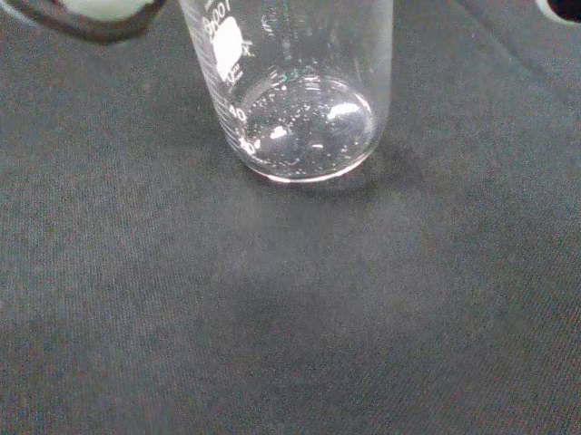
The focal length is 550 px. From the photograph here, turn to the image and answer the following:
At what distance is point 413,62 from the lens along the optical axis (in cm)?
22.3

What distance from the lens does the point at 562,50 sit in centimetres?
24.3

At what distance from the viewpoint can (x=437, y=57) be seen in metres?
0.228

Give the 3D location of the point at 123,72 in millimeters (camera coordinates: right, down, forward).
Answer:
(-61, -53, 201)

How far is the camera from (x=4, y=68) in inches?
7.66

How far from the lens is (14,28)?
8.36 inches

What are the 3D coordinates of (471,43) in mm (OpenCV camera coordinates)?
(76, -75, 239)

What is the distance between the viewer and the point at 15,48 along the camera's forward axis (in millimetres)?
203

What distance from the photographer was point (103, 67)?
0.202m

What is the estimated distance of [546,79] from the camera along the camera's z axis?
225 mm

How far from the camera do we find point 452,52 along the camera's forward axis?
0.232 m
